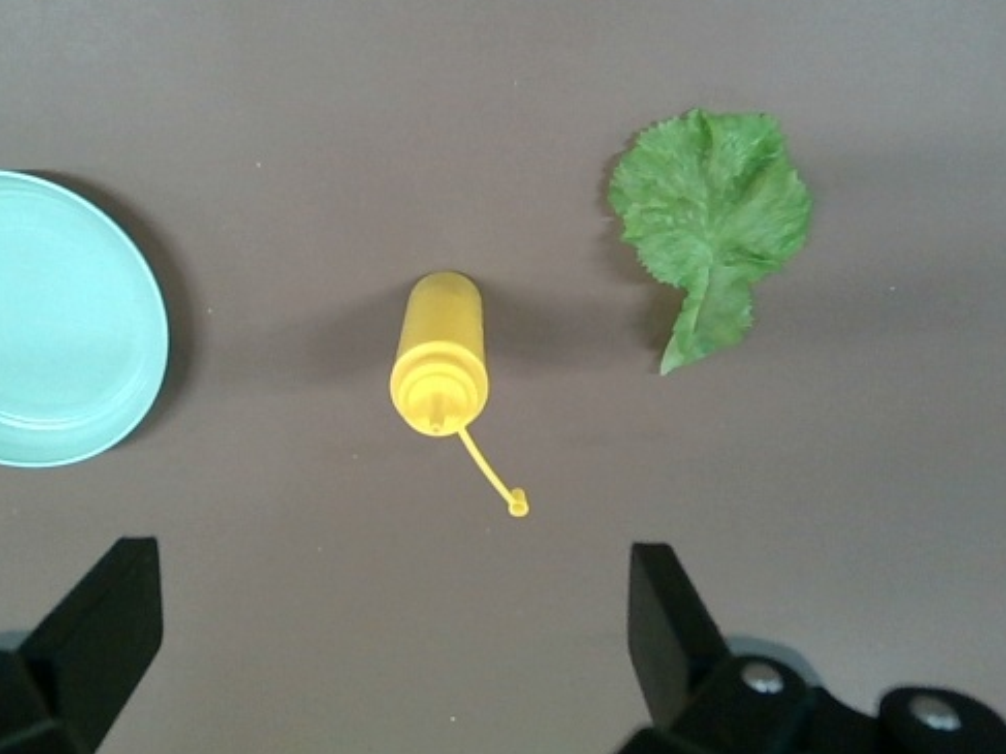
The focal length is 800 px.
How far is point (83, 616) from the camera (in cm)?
12.0
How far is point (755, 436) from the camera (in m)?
0.540
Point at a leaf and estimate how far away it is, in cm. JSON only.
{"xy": [709, 195], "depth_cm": 48.5}
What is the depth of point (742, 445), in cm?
54.2
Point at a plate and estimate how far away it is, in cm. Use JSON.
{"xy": [11, 327], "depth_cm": 51.9}
